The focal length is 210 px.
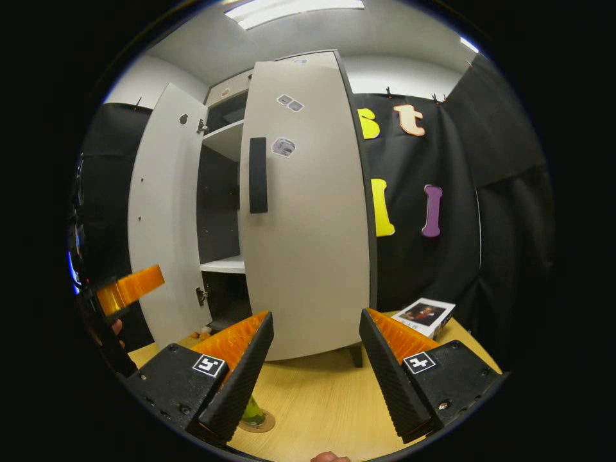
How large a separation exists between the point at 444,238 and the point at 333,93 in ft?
3.286

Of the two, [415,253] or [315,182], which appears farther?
[415,253]

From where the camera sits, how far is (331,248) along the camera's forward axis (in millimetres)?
362

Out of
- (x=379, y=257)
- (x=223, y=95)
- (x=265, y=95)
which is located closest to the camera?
(x=265, y=95)

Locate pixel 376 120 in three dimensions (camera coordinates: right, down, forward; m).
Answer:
(0.375, -0.690, 0.917)

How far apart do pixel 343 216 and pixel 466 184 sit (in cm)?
115.9

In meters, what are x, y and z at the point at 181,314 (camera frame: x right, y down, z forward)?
(-0.367, 0.272, 0.457)

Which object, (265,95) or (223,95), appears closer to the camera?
(265,95)

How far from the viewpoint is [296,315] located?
13.96 inches

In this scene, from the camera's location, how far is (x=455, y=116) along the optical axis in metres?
0.958

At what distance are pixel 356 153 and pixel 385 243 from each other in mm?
648

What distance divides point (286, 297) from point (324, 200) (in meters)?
0.211

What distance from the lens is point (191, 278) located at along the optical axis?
53.4 centimetres

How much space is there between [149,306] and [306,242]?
0.438 m

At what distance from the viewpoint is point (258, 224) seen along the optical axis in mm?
346

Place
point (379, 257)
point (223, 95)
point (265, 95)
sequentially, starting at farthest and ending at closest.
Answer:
1. point (379, 257)
2. point (223, 95)
3. point (265, 95)

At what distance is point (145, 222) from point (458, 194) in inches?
57.12

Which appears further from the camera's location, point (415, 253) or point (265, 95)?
point (415, 253)

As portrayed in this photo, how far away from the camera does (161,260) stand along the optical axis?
43.0cm

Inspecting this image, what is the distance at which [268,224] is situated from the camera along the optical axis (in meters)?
0.348

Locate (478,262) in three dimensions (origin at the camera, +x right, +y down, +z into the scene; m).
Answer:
(1.124, 0.225, 0.971)

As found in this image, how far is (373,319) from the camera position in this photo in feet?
0.410

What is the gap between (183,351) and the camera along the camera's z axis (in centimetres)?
6.8
